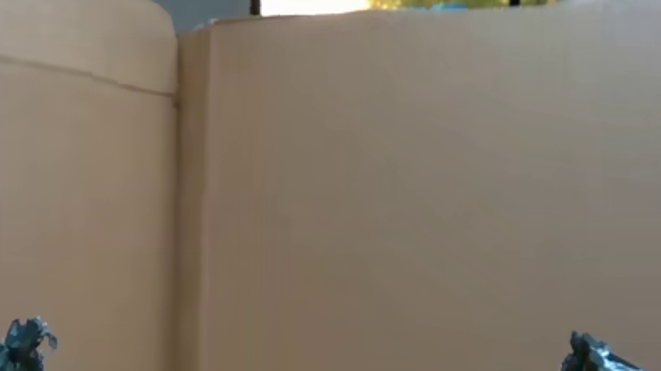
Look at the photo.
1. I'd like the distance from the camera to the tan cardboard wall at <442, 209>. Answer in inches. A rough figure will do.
28 in
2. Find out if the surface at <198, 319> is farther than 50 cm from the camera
yep
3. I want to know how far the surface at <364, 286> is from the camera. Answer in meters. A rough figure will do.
0.74 m
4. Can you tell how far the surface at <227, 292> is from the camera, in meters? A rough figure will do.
0.82 m
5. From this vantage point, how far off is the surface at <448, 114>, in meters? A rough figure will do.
0.69 m
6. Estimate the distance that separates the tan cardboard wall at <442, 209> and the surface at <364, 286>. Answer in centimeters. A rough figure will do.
15 cm
